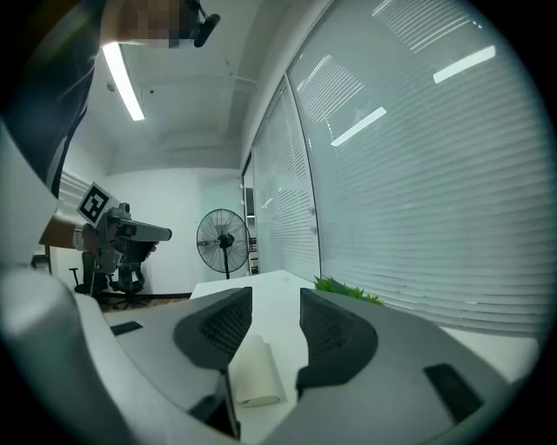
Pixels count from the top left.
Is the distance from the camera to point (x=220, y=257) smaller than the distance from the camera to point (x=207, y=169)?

Yep.

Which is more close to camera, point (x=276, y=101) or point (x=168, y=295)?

Point (x=276, y=101).

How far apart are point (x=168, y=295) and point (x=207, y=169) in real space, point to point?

Approx. 8.6 feet.

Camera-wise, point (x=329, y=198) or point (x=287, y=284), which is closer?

Point (x=329, y=198).

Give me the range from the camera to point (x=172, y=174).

Approx. 6.8 feet.

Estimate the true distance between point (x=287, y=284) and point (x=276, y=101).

Approx. 5.0 feet.

